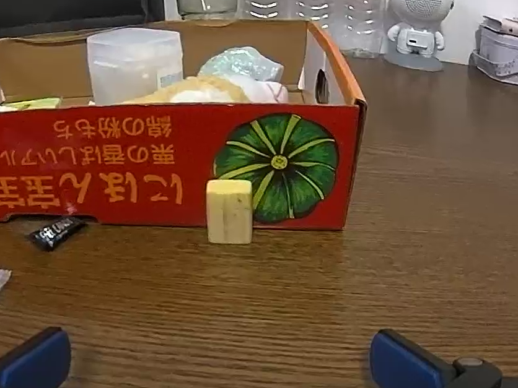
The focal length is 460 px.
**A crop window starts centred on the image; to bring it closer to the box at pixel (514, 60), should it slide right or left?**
Right.

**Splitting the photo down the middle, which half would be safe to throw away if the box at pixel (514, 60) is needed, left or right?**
Left.

